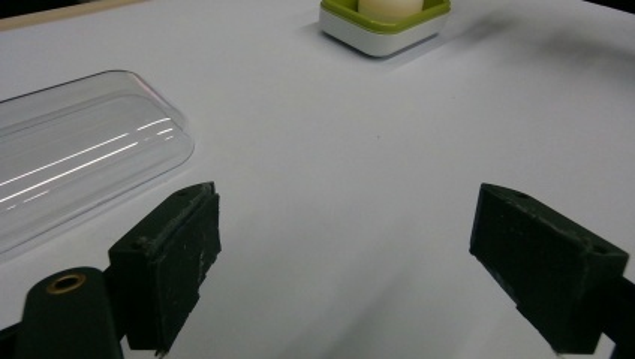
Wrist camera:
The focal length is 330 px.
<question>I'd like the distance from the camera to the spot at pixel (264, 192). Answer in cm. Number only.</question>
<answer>20.1</answer>
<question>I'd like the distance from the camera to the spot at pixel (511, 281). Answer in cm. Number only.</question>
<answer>8.2</answer>
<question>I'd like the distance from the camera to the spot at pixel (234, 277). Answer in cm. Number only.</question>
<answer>16.3</answer>
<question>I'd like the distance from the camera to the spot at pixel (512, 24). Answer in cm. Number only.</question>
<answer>41.0</answer>
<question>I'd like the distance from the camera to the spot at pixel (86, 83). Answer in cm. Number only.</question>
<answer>24.9</answer>
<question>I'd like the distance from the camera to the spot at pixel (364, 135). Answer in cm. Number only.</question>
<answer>24.4</answer>
